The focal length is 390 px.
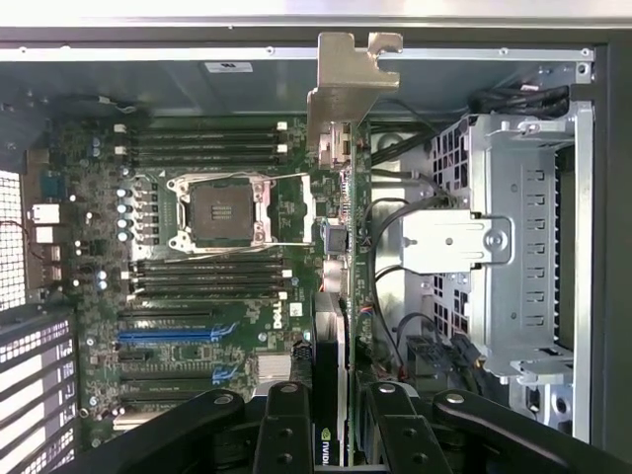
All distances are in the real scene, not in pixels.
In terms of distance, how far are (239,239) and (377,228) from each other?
0.134 meters

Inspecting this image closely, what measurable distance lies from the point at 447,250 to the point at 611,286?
0.341ft

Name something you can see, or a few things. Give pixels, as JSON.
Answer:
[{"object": "gpu", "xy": [341, 238]}]

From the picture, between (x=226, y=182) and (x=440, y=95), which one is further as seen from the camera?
(x=226, y=182)

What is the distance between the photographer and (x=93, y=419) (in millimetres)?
374

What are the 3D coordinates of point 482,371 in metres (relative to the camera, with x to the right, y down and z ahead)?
(0.127, 0.099, 0.293)

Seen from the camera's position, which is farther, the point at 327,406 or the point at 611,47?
the point at 611,47

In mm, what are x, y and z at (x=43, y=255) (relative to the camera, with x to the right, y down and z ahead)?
(-247, 13, 351)

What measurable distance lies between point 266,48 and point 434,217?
0.553 ft

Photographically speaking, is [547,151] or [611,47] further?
[547,151]

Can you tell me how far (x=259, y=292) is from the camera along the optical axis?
0.373 m

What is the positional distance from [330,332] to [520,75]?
24.0cm

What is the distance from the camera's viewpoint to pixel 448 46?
0.743 ft

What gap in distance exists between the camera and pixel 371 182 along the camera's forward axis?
1.257 ft

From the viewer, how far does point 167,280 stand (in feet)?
1.211

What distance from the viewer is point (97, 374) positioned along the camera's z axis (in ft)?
1.223

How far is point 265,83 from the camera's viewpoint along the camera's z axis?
28.7 centimetres

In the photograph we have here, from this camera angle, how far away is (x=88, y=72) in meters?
0.248
